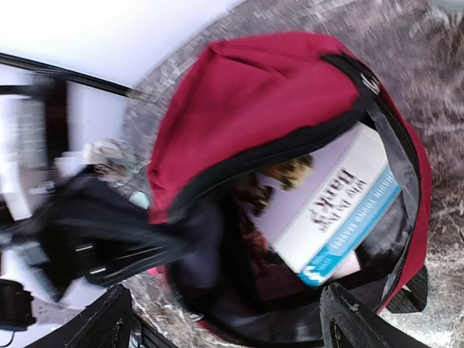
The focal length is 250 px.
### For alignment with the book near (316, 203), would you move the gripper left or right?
right

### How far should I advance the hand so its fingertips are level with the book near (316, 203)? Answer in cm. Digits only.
12.5

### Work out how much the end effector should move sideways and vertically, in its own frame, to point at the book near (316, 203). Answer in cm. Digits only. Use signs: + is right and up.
8.4, -3.2

